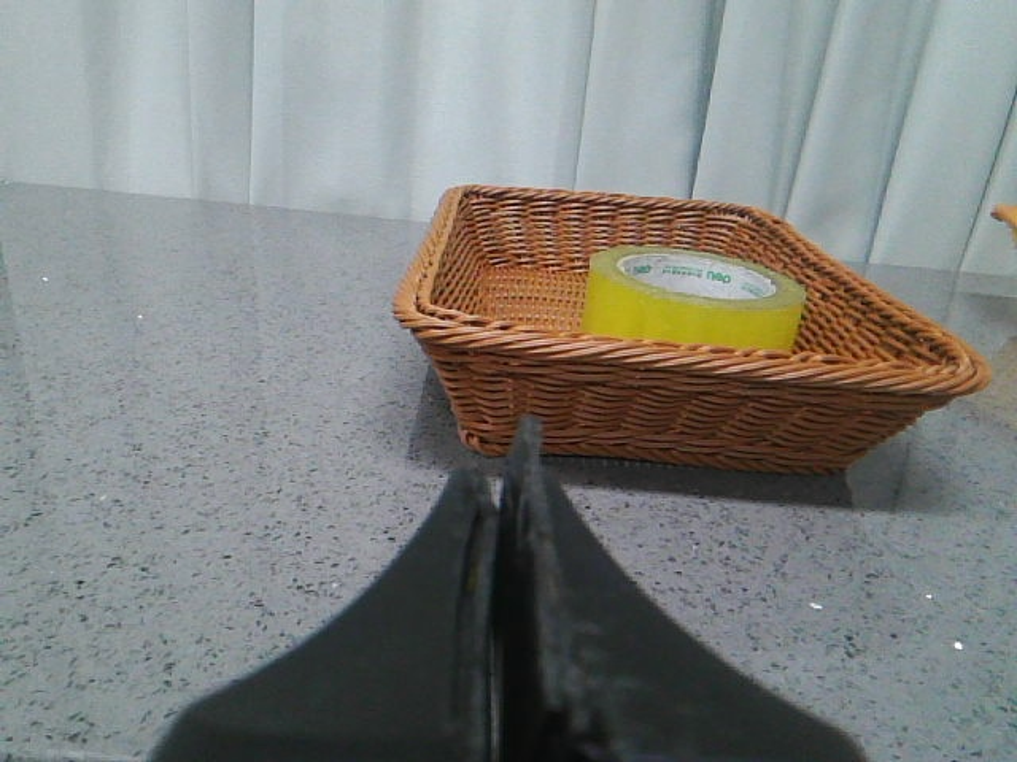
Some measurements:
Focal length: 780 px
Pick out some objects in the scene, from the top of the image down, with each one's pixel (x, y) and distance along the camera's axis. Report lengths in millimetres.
1. brown wicker basket: [493, 292]; 538 mm
2. yellow tape roll: [679, 296]; 370 mm

